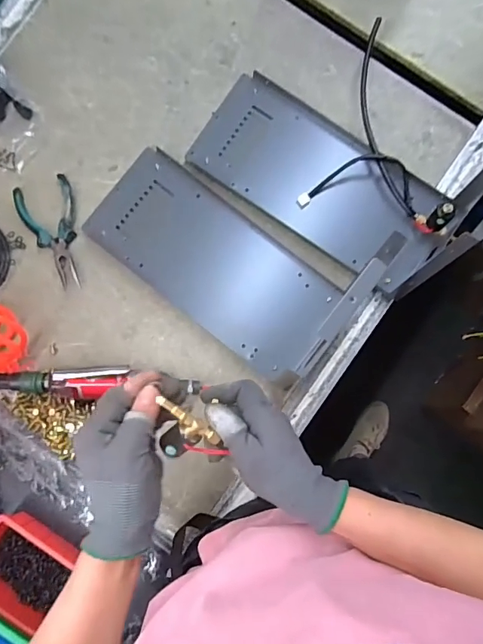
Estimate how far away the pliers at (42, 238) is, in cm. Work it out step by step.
Edges: (14, 188), (80, 285)
True size across the view ~ 15.7 cm
Size in the image = sqrt((80 - 14)**2 + (285 - 188)**2) = 117 px
Focal length ~ 460 px
Depth = focal length * true size / size in the image = 460 * 15.7 / 117 = 61.7 cm
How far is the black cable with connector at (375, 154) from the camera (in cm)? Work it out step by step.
Edges: (380, 17), (298, 206)
True size across the view ~ 27.0 cm
Size in the image = sqrt((380 - 298)**2 + (206 - 17)**2) = 206 px
Depth = focal length * true size / size in the image = 460 * 27.0 / 206 = 60.3 cm
